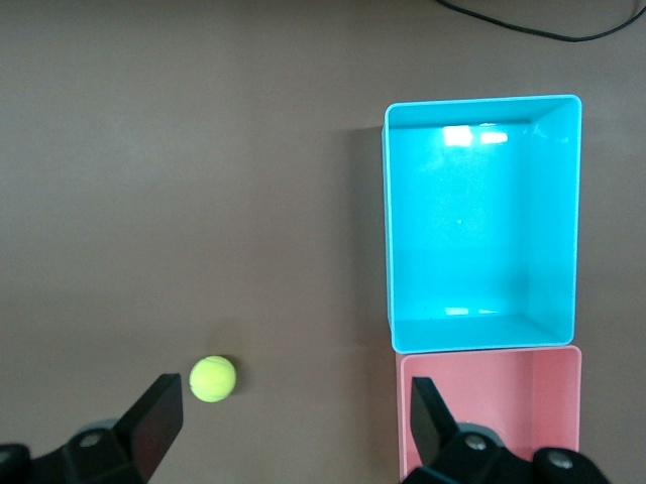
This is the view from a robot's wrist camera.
Q1. Is the breadth of the yellow-green tennis ball smaller than 16 centimetres?
A1. yes

Q2. How far apart are the yellow-green tennis ball near (212, 378) and the pink bin near (521, 393) in real space, point to point?
A2. 47.7 centimetres

